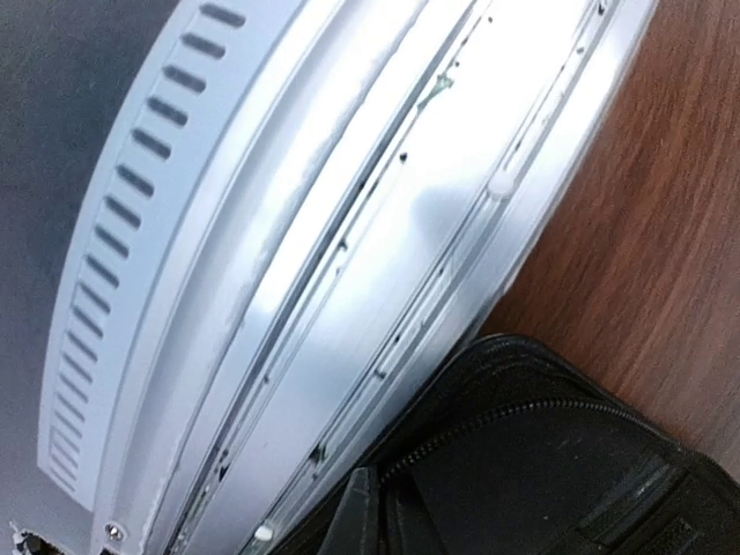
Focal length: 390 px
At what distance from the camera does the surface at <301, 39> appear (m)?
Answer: 0.095m
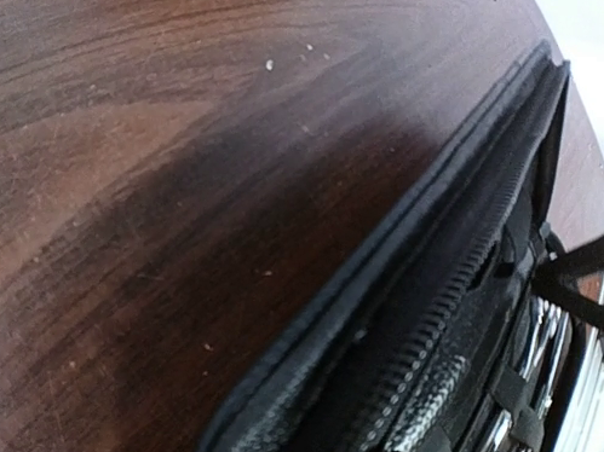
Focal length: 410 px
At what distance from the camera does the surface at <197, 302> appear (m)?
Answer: 0.098m
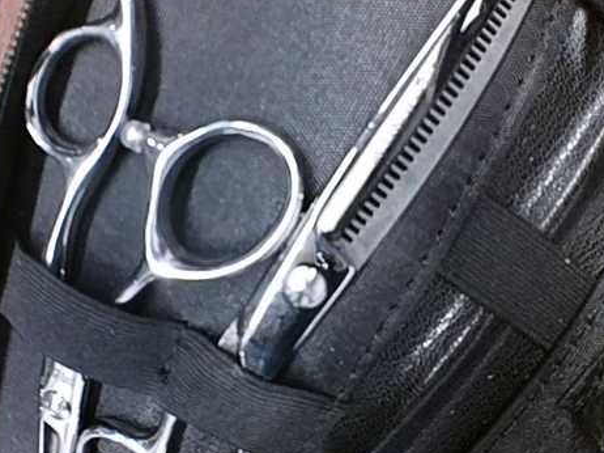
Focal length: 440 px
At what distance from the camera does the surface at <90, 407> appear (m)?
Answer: 0.090m
